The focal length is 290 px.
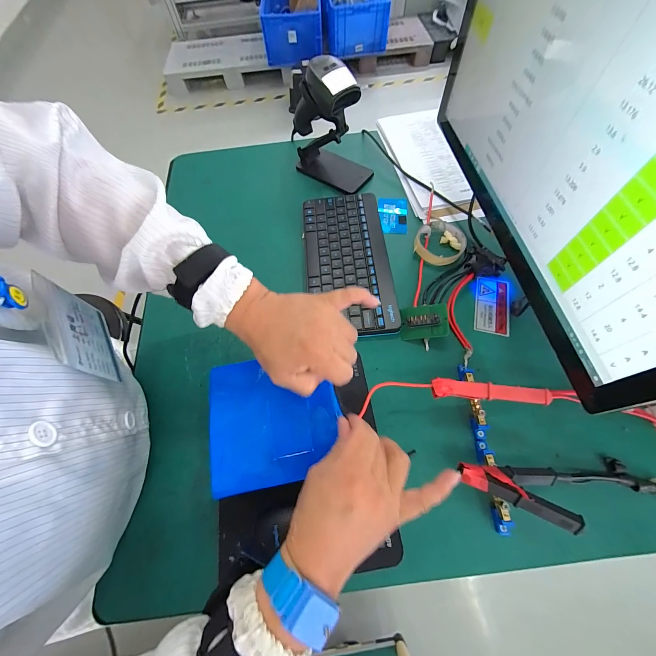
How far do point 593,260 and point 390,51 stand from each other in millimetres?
2654

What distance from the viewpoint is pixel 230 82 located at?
2032 millimetres

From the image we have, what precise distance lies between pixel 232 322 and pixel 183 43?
274.0cm

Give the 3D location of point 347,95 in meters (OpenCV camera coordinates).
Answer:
(0.032, -0.376, 0.464)

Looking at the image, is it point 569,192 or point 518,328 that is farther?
point 518,328

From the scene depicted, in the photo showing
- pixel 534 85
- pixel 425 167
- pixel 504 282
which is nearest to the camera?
pixel 534 85

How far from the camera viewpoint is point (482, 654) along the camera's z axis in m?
0.845

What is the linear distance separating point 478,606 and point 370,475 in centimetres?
113.0

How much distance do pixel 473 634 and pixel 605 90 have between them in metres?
1.318

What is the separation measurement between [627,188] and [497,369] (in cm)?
24.6

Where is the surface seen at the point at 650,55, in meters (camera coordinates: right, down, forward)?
(0.230, -0.194, 0.205)

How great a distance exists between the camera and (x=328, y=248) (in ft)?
1.614

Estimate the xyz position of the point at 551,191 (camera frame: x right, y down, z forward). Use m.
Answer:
(0.236, -0.145, 0.303)

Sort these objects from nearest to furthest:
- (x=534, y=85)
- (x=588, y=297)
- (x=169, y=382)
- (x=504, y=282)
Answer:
(x=588, y=297) < (x=534, y=85) < (x=169, y=382) < (x=504, y=282)

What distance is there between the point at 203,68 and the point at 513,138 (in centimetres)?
242.7

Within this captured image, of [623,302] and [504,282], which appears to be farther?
[504,282]

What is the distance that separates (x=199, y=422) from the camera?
399mm

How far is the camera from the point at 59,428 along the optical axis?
231 millimetres

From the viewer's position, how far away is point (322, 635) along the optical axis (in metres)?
0.193

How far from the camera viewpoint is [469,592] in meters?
0.882

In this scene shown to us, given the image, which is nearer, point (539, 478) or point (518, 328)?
point (539, 478)

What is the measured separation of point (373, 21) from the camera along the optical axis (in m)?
1.837

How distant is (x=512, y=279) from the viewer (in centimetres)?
46.1
